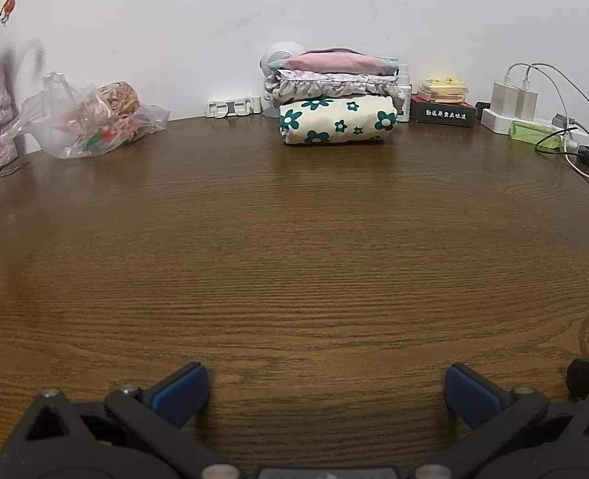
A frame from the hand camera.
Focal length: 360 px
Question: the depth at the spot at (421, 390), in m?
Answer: 0.145 m.

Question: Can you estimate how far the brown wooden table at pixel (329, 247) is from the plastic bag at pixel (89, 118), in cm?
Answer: 47.1 cm.

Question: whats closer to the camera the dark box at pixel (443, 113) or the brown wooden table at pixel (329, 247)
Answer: The brown wooden table.

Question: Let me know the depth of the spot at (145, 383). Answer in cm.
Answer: 15.6 cm.

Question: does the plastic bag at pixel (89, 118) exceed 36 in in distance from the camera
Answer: No.

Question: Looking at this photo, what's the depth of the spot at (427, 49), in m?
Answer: 0.578 m.

